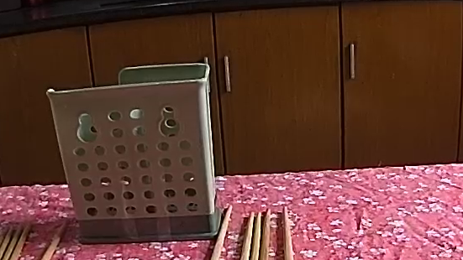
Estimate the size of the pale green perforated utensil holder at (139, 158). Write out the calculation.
Real size: about 15.9 cm
Edges: (127, 69), (141, 241)
Size in pixels = sqrt((141 - 127)^2 + (241 - 69)^2) = 173 px
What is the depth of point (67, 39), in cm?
148.0
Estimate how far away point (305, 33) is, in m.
1.557
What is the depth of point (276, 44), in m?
1.559
